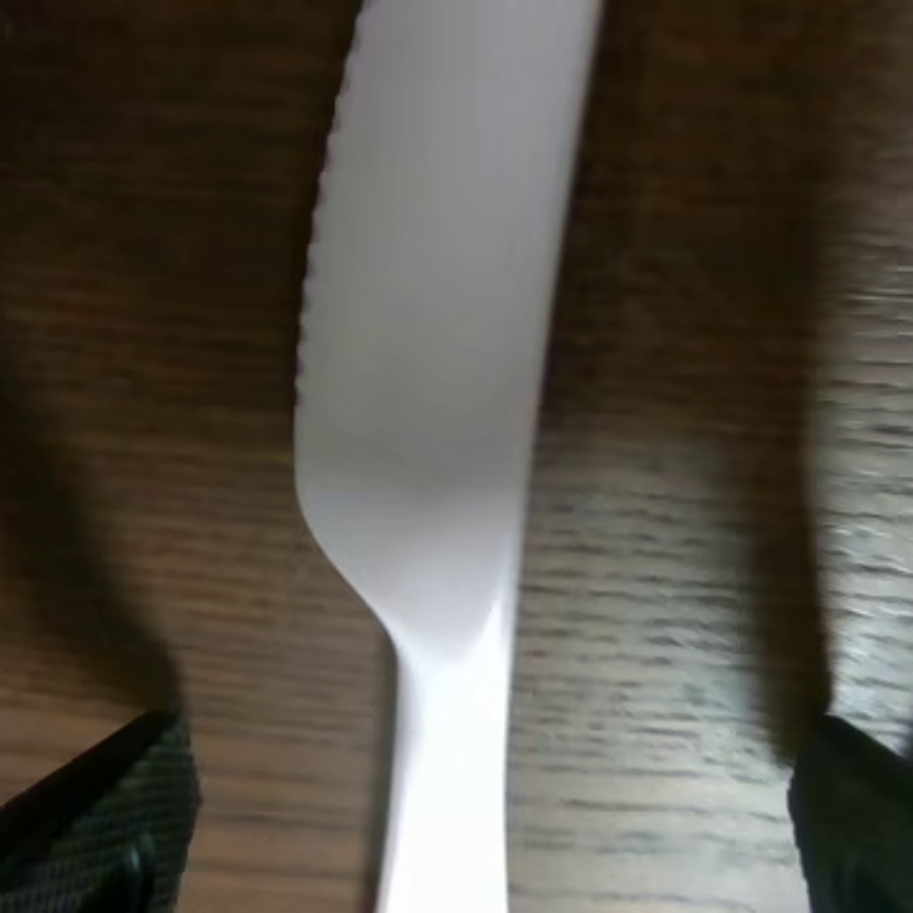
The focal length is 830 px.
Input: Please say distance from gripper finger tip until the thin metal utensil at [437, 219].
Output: approx. 60 mm
